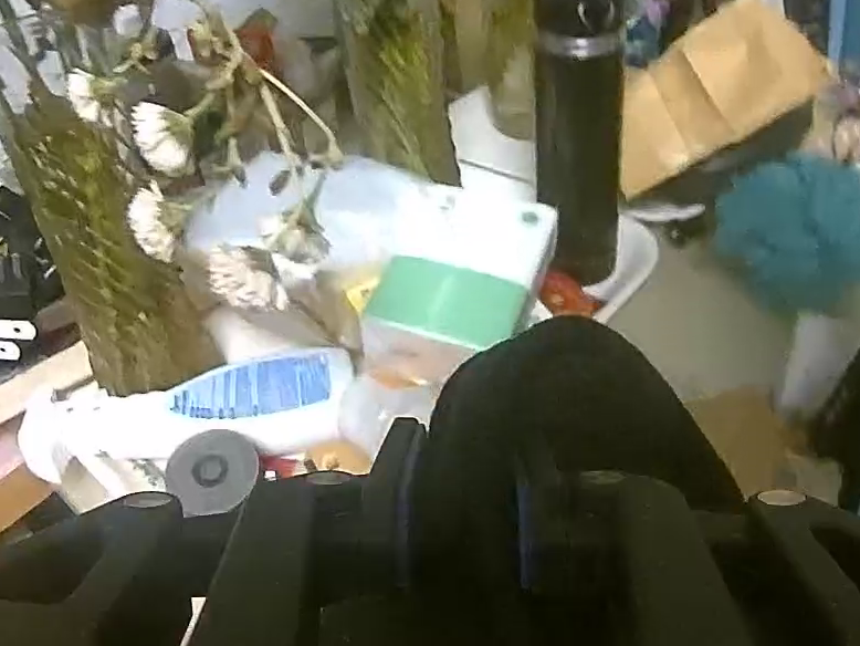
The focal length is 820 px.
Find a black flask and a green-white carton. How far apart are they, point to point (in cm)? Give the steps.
Black flask: at (579, 111), depth: about 53.0 cm
Green-white carton: at (463, 267), depth: about 49.4 cm
Difference in the image plane: about 12.6 cm
Depth difference = 53.0 - 49.4 = 3.6 cm
Straight-line distance = sqrt(difference in the image plane^2 + depth difference^2) = sqrt(12.6^2 + 3.6^2) = 13.1 cm
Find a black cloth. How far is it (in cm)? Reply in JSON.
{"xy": [553, 398], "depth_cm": 12.9}
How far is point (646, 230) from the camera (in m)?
0.629
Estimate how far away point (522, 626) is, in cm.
9.2
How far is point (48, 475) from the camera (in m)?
0.438
